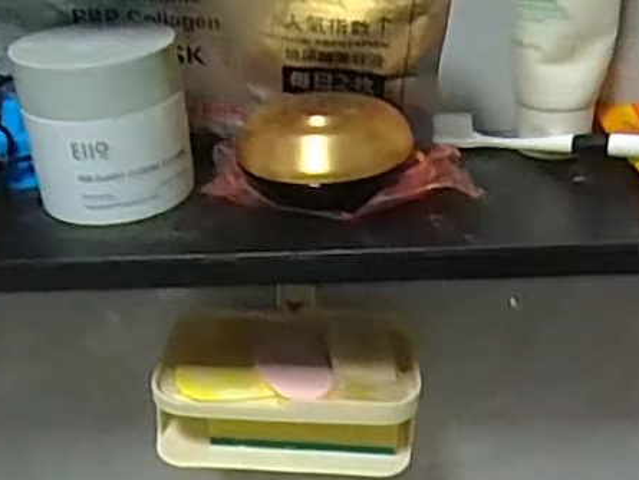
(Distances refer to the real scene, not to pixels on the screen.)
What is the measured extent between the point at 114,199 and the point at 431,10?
166mm

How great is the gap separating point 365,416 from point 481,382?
144 millimetres

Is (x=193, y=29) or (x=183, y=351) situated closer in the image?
(x=193, y=29)

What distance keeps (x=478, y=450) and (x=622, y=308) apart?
0.134 m

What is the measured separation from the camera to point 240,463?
45.2 centimetres

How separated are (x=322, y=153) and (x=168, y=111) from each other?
0.230ft

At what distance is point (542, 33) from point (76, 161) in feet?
0.711

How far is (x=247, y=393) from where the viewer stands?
432 millimetres

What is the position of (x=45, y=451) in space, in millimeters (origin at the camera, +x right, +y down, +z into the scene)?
(-191, 147, 602)

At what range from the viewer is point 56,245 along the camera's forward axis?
0.387 metres

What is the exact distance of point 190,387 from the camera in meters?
0.436

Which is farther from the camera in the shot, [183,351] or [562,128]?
[183,351]

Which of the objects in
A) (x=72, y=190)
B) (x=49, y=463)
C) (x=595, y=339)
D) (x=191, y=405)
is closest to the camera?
(x=72, y=190)

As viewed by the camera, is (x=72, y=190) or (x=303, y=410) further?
(x=303, y=410)

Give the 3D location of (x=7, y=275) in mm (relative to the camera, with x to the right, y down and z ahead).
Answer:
(-143, 16, 398)

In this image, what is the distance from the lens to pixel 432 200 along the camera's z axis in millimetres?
375

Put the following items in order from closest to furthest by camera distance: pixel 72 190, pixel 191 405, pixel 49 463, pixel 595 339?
pixel 72 190 < pixel 191 405 < pixel 595 339 < pixel 49 463

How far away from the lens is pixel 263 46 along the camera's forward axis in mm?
415

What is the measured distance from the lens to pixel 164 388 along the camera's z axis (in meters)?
0.435

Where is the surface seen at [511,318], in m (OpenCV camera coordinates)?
(0.119, 0.048, 0.528)

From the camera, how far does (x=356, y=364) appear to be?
0.448 m

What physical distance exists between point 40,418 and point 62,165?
0.282 m

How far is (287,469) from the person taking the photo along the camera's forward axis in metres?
0.456
